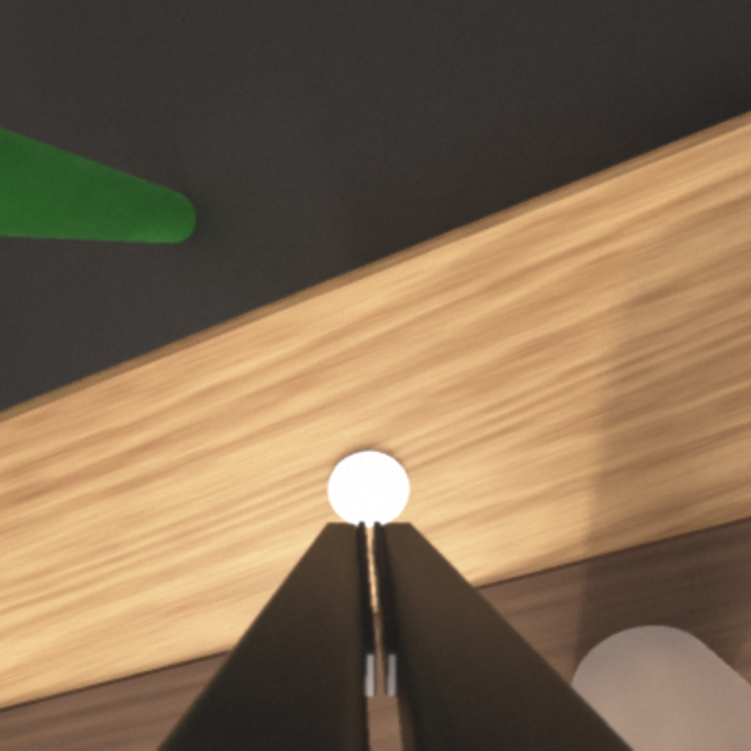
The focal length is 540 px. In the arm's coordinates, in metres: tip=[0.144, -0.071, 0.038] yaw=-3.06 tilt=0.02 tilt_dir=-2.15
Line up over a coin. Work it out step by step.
Coin: at (368, 487)
Going straight down, the gripper lands at: (355, 418)
Gap right in the picture ≈ 0.004 m
Gap up in the picture ≈ -0.022 m
Picture right, in the arm's axes = (cos(yaw), sin(yaw)) = (cos(-3.06), sin(-3.06)) = (-0.997, -0.082)
Picture up, in the arm's axes = (-sin(yaw), cos(yaw)) = (0.082, -0.997)
Move = gap right × picture right + gap up × picture up = 0.004 × (-0.997, -0.082) + (-0.022) × (0.082, -0.997) = (-0.006, 0.022) m
Target = tip + move = (0.144, -0.071) + (-0.006, 0.022) = (0.138, -0.049) m
Distance to move = √((-0.006)² + 0.022²) = 0.023 m
Already lined up (within 0.02 m)? 0.023 ≥ 0.02, so no
